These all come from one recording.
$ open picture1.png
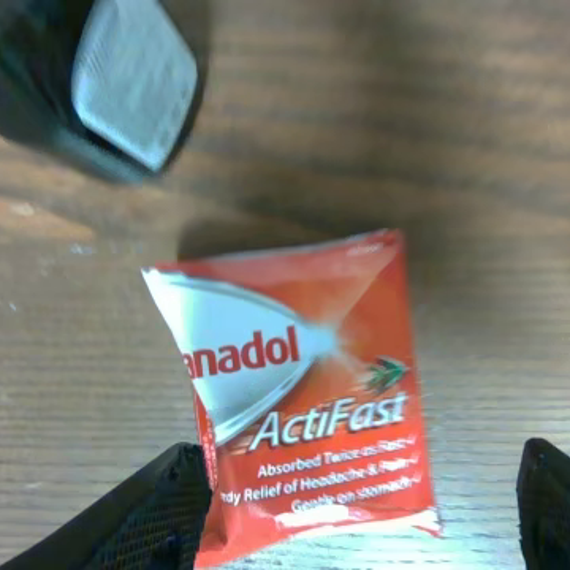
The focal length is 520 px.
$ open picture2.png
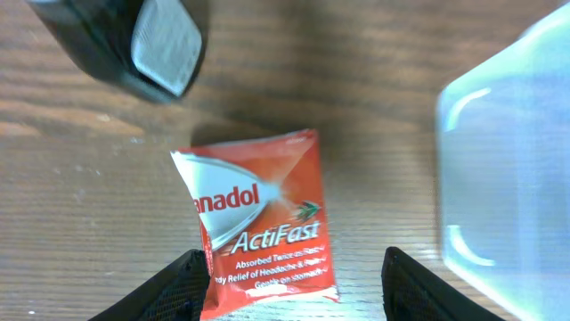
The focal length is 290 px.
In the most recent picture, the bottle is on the left.
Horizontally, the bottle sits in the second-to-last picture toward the left.
